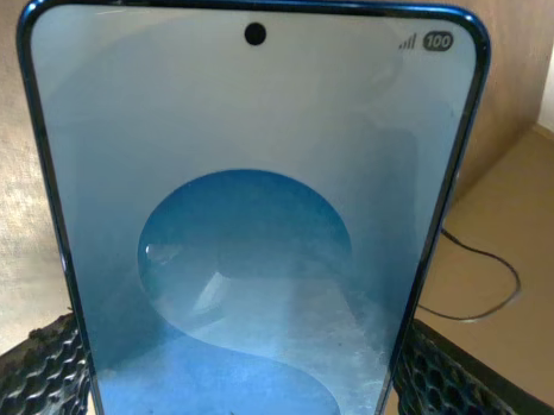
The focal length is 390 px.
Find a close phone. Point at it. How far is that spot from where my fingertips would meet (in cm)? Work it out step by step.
Where the fingertips would meet: at (246, 338), depth ≈ 9.5 cm
Close phone: at (253, 119), depth ≈ 6.9 cm
Forward = object depth - fingertip depth = 6.9 - 9.5 = -2.6 cm
Right of the fingertips ≈ 0.2 cm
Down from the fingertips ≈ -4.8 cm
Straight-line distance = √(forward² + right² + down²) = √((-2.6)² + 0.2² + (-4.8)²) = 5.5 cm
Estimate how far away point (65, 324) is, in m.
0.09
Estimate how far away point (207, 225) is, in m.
0.08
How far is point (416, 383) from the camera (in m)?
0.08
